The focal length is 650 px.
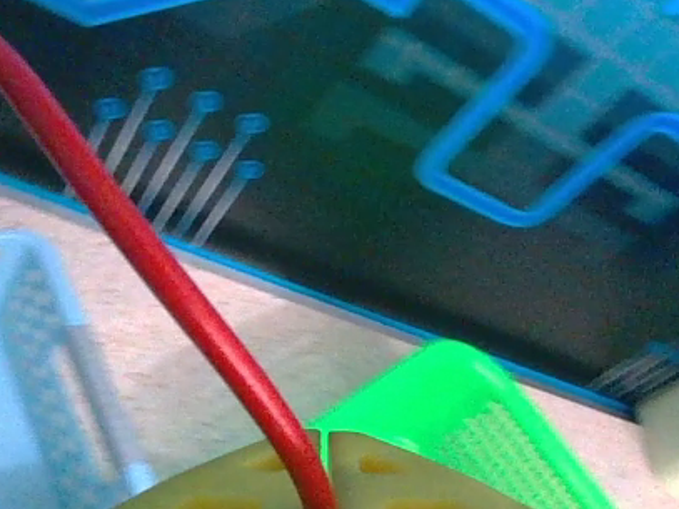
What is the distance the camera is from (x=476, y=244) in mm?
576

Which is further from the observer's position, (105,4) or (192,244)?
(192,244)

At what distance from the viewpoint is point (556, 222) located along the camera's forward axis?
562mm

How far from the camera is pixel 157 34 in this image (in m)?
0.406

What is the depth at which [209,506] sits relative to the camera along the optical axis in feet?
0.236

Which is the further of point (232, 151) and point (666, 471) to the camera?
point (666, 471)

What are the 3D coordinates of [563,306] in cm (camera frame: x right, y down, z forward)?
(22.1, 5.1, 65.4)

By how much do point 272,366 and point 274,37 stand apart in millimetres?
244

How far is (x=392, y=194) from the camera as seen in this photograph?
52.6 centimetres

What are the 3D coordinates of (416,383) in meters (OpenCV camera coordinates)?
(0.054, 0.091, 0.466)

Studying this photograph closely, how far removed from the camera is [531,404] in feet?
1.642

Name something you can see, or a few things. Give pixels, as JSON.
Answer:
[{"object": "red cable", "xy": [114, 216]}]

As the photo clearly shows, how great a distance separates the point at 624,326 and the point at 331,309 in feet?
1.052

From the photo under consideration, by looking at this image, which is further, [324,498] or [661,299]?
[661,299]

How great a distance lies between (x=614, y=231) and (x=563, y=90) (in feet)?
0.557

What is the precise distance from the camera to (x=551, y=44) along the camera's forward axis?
43.2 cm

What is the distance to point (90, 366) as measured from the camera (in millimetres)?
330

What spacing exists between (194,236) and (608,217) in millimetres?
353
